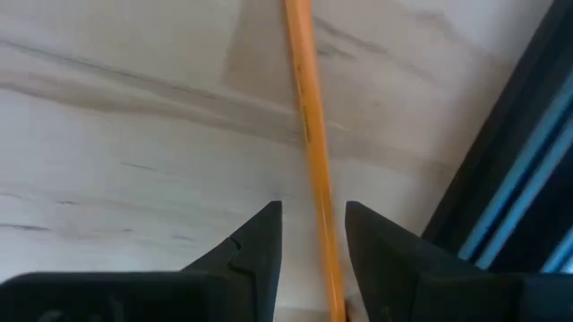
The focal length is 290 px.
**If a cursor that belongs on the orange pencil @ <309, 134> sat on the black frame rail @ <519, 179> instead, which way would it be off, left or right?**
right

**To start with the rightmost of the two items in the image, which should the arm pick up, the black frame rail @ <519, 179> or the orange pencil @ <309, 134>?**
the black frame rail

